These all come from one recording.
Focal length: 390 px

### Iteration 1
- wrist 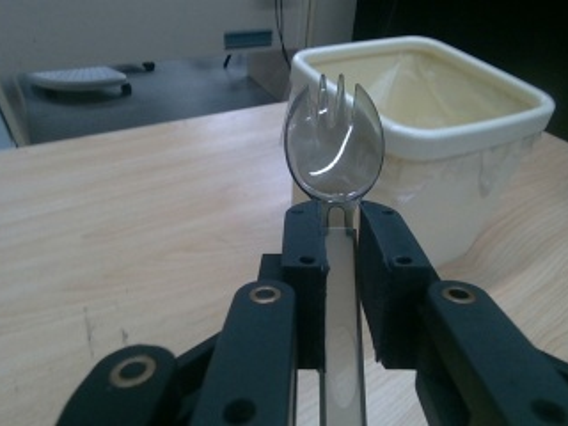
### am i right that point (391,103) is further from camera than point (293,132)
Yes

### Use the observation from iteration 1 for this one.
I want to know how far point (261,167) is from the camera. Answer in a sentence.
That's 17.5 in.

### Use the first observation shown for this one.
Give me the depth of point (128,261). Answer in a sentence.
It's about 12.8 in away.


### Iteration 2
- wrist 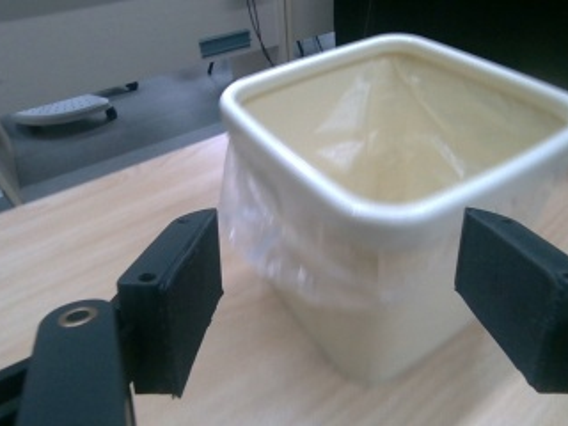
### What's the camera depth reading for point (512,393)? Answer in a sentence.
I'd say 8.9 in.

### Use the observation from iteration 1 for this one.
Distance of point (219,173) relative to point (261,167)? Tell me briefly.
About 1.9 in.

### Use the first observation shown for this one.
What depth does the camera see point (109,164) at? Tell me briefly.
About 17.0 in from the camera.

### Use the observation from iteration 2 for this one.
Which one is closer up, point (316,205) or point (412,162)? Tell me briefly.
point (316,205)

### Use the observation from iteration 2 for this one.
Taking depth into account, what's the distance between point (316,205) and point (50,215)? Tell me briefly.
Roughly 13.3 in.

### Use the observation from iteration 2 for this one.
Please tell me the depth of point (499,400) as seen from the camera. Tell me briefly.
About 8.8 in from the camera.

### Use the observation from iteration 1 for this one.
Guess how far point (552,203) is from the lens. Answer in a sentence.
The camera is 16.8 in from point (552,203).

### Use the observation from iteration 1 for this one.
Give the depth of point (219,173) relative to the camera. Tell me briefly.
About 17.0 in from the camera.

